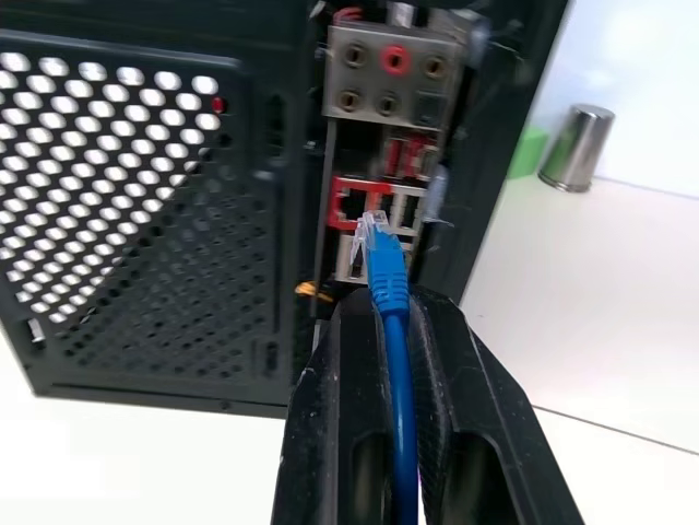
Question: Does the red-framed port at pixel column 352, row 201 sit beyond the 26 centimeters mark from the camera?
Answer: No.

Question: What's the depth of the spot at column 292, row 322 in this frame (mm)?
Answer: Roughly 183 millimeters.

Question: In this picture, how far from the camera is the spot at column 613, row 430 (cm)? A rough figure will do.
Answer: Roughly 24 centimeters.

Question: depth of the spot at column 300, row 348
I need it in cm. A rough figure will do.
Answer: Roughly 19 centimeters.

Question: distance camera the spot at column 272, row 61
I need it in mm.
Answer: Roughly 124 millimeters.

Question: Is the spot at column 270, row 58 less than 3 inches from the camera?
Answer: No.

